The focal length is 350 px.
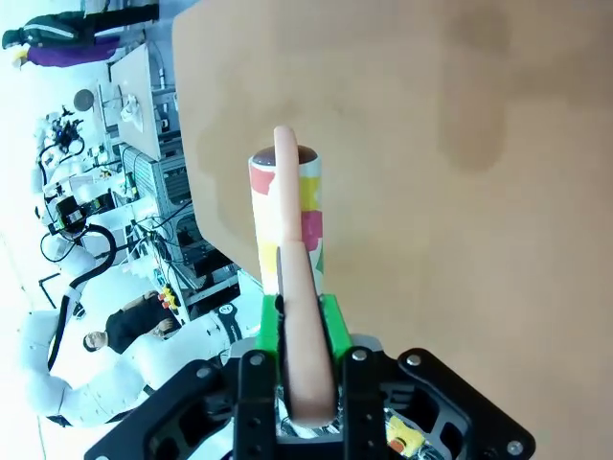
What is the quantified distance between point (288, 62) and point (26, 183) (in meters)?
4.473

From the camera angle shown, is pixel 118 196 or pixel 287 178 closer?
pixel 287 178

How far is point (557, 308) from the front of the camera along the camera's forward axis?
0.823 ft

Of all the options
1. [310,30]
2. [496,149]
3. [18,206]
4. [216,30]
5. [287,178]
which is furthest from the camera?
[18,206]

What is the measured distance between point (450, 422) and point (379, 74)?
332 millimetres

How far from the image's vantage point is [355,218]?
43.4cm

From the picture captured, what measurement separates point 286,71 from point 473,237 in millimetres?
327

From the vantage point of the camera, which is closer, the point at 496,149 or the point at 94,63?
the point at 496,149

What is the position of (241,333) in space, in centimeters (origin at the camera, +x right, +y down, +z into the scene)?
(-16.9, 24.4, 86.1)

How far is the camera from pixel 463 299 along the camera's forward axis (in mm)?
338

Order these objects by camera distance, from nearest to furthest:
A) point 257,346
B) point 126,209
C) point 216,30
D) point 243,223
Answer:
point 257,346
point 216,30
point 243,223
point 126,209

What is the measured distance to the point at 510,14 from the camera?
0.203 m

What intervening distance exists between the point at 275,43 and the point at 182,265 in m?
1.669

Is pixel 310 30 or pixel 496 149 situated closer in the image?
pixel 496 149

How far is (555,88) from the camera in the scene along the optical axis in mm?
201

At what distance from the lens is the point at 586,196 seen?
20.8 cm

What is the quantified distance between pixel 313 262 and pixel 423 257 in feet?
0.672

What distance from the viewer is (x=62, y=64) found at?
287.6 cm

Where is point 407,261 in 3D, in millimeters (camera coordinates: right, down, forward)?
(114, 27, 386)

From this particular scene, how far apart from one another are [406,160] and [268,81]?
0.865ft

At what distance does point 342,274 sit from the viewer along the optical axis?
1.613 ft

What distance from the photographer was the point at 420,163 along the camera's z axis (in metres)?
0.331

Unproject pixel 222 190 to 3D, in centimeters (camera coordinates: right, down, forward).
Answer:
(-18.3, -10.2, 73.1)
